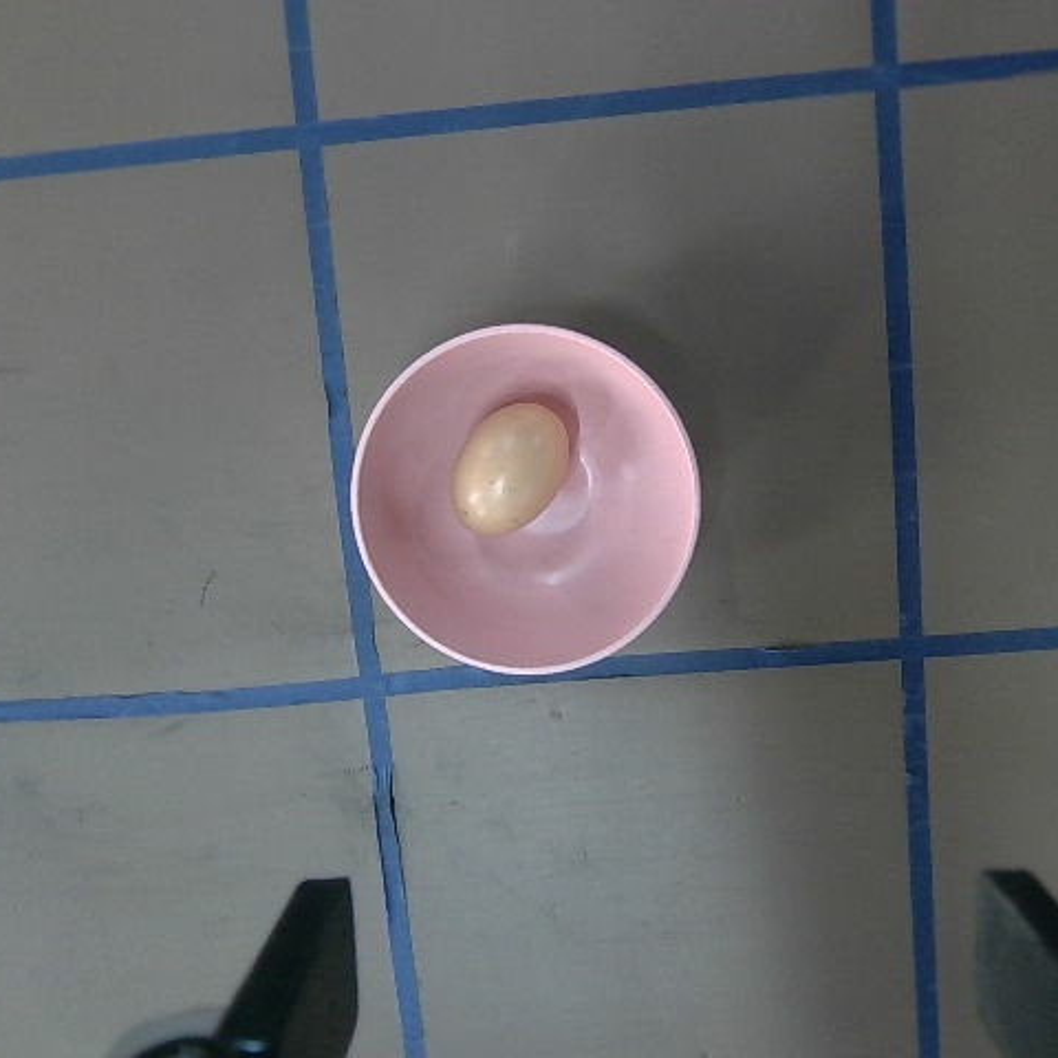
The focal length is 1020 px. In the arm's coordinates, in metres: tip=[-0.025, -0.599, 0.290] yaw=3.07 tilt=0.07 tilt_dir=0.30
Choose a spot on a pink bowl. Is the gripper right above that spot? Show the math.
Pink bowl: pixel (549, 596)
Spot straight below the gripper: (650, 600)
Offset right in the image ~ -0.043 m
Offset up in the image ~ -0.005 m
Image right, in the arm's axes = (cos(yaw), sin(yaw)) = (cos(3.07), sin(3.07)) = (-0.997, 0.072)
Image up, in the arm's axes = (-sin(yaw), cos(yaw)) = (-0.072, -0.997)
Move = offset right * image right + offset up * image up = -0.043 * (-0.997, 0.072) + (-0.005) * (-0.072, -0.997) = (0.043, 0.002) m
New position = tip + move = (-0.025, -0.599) + (0.043, 0.002) = (0.018, -0.597) m
Length of the move = sqrt(0.043**2 + 0.002**2) = 0.043 m
Lined up (within 0.02 m)? 0.043 >= 0.02, so no
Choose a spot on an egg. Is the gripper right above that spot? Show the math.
Egg: pixel (510, 472)
Spot straight below the gripper: (650, 600)
Offset right in the image ~ -0.057 m
Offset up in the image ~ 0.049 m
Image right, in the arm's axes = (cos(yaw), sin(yaw)) = (cos(3.07), sin(3.07)) = (-0.997, 0.072)
Image up, in the arm's axes = (-sin(yaw), cos(yaw)) = (-0.072, -0.997)
Move = offset right * image right + offset up * image up = -0.057 * (-0.997, 0.072) + 0.049 * (-0.072, -0.997) = (0.053, -0.053) m
New position = tip + move = (-0.025, -0.599) + (0.053, -0.053) = (0.028, -0.652) m
Length of the move = sqrt(0.053**2 + (-0.053)**2) = 0.075 m
Lined up (within 0.02 m)? 0.075 >= 0.02, so no
